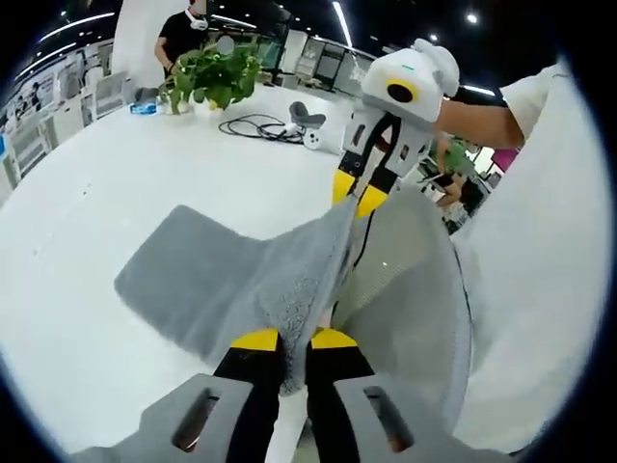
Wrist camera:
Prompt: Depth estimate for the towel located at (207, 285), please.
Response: 10.2 inches

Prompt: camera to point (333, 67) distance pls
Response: 191.2 inches

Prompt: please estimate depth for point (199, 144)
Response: 19.4 inches

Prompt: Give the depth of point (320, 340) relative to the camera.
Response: 3.4 inches

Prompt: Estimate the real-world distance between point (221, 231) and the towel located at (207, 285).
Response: 4.0 inches

